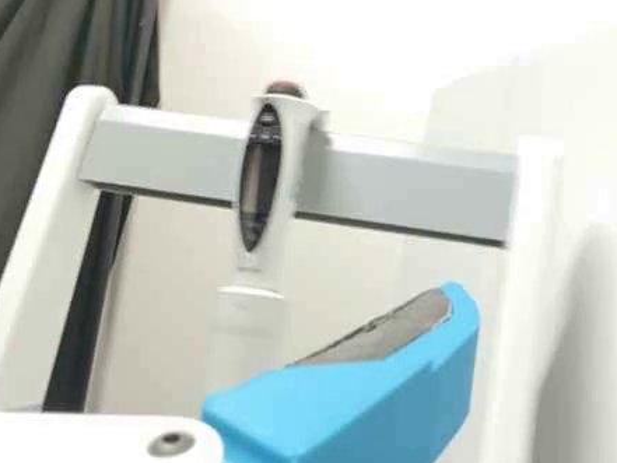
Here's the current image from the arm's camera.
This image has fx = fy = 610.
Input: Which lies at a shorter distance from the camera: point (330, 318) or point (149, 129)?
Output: Point (149, 129)
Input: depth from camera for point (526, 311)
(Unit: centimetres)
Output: 29.1 cm
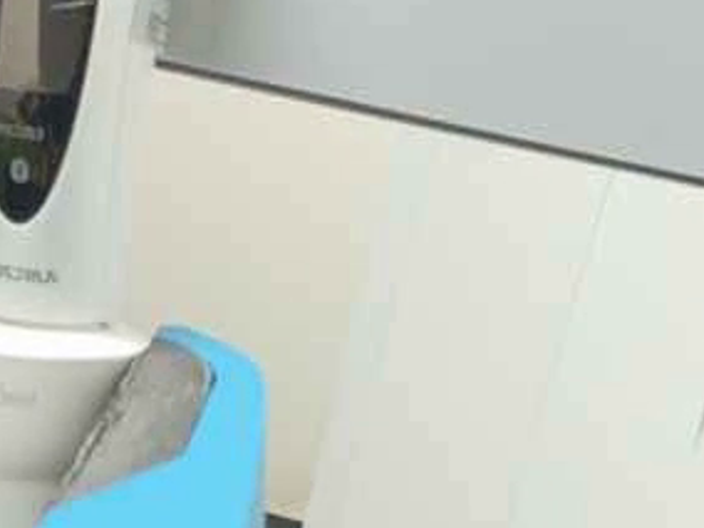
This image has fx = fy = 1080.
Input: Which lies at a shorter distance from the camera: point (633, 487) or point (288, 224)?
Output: Point (633, 487)
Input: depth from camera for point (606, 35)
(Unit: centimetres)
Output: 19.1 cm
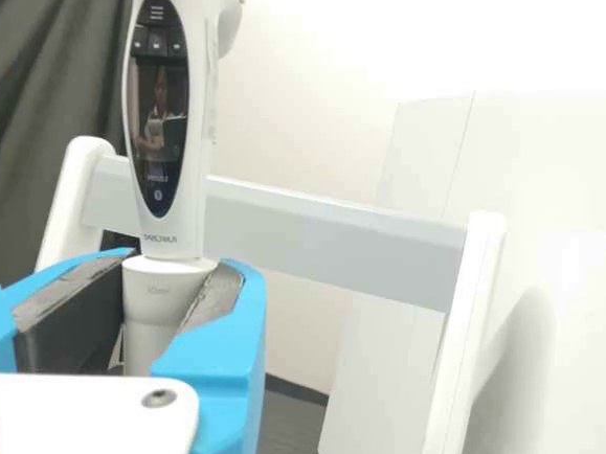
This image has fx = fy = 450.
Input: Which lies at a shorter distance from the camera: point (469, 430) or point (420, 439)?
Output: Point (420, 439)
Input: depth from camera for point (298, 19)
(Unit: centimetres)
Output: 111.5 cm
